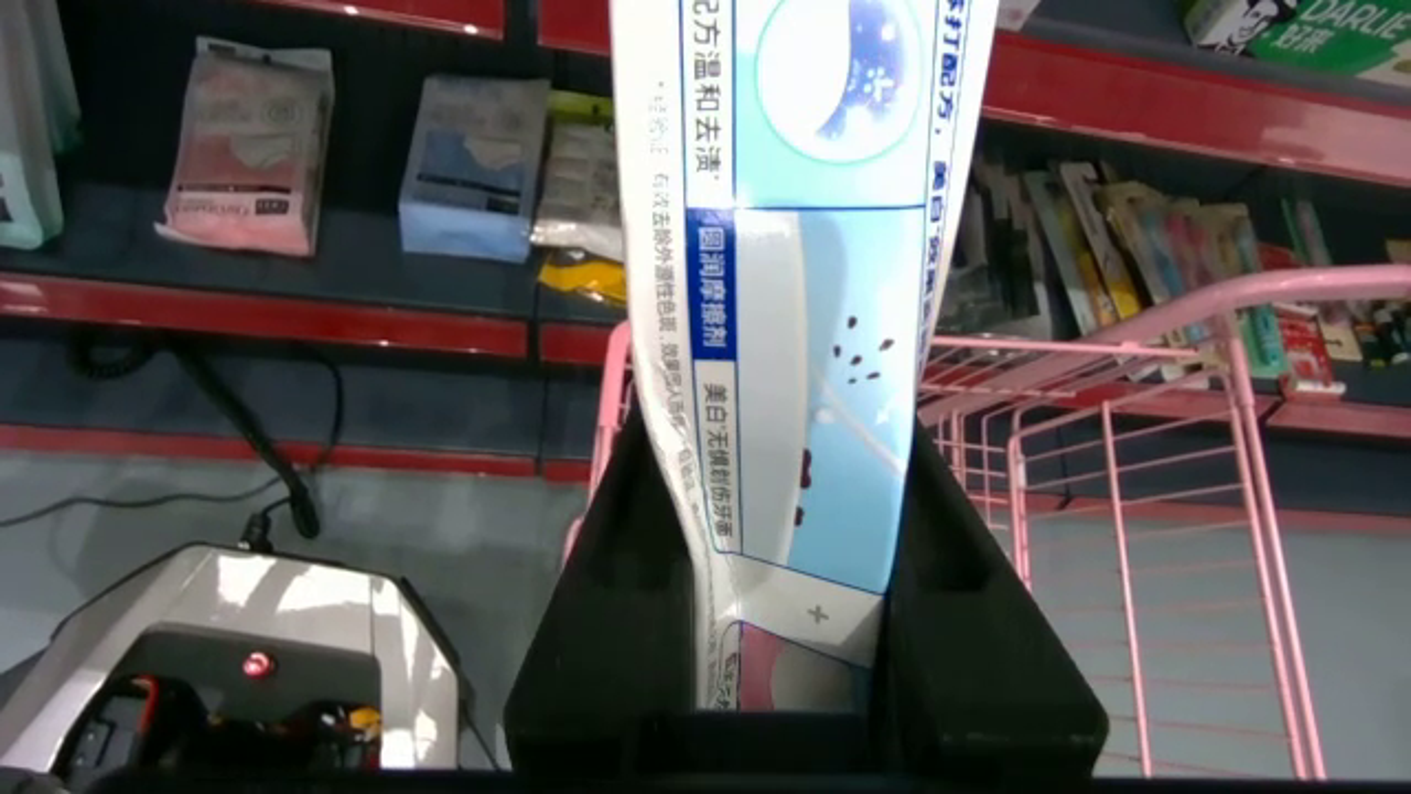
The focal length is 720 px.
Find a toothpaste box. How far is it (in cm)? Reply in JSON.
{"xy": [477, 142], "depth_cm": 65.3}
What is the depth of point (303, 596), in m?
0.87
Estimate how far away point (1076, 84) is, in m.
0.35
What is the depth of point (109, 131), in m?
0.64
